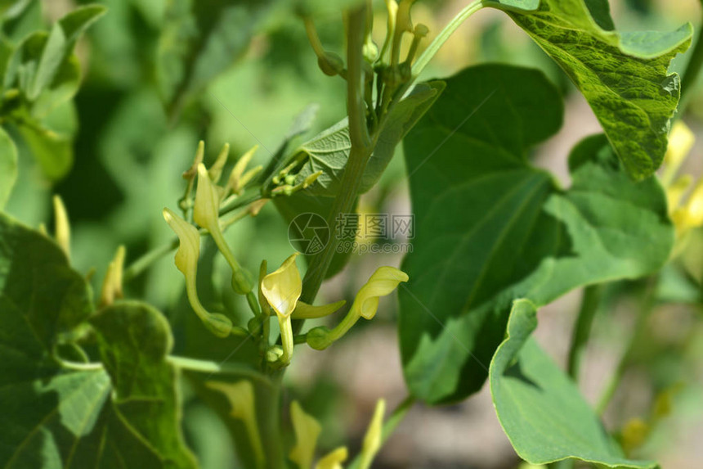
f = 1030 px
Input: Depth check: which is nearer the camera, the curved yellow flower petal located at 191,272 or the large green leaf located at 507,225?
Output: the curved yellow flower petal
Input: How wide must the gripper open to fit around the large green leaf located at 507,225? [m]
Output: 0.063 m
Input: What's the end-to-end length of the curved flower tube located at 212,227? [m]
Output: 0.026 m
